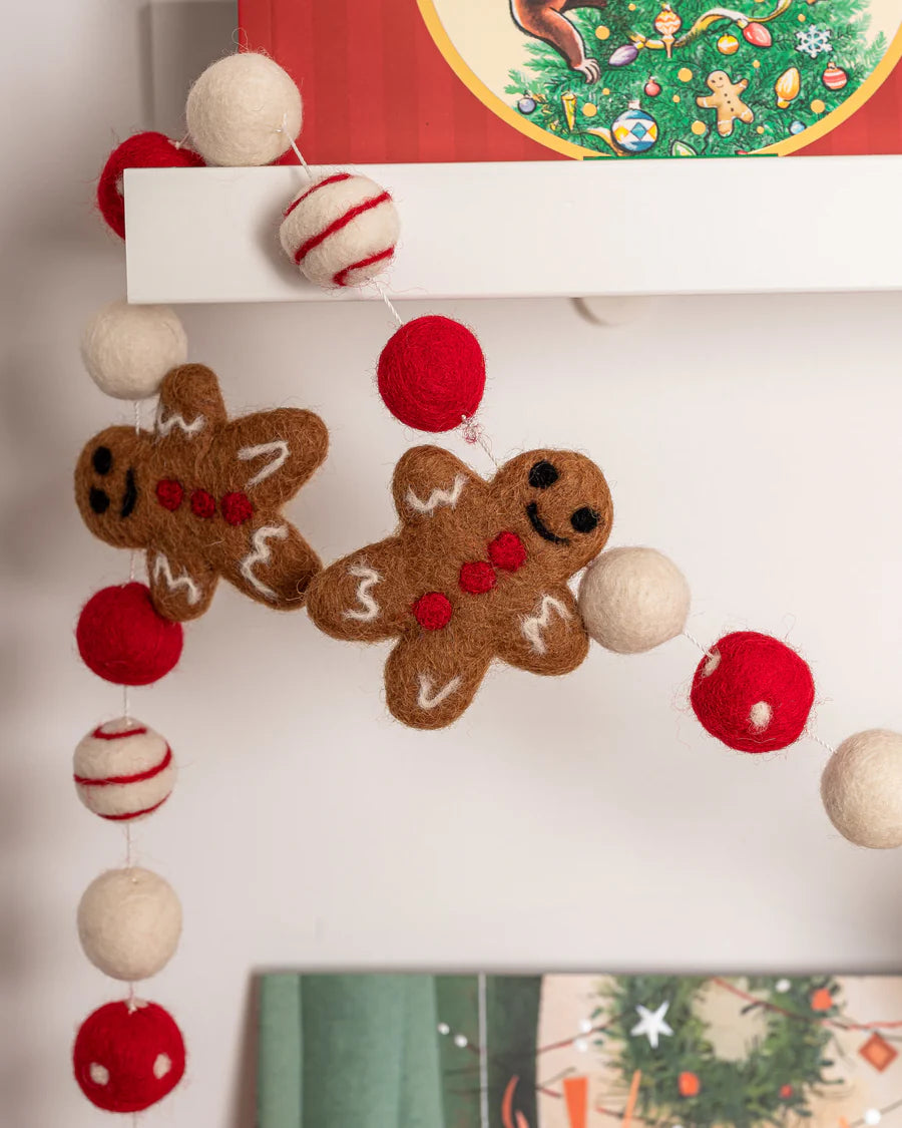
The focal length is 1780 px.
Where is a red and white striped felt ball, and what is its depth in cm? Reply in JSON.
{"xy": [341, 231], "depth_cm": 33.0}
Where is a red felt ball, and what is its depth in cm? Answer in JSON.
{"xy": [752, 693], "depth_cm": 32.4}
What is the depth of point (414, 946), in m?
0.42
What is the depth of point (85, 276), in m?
0.41
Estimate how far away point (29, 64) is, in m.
0.41
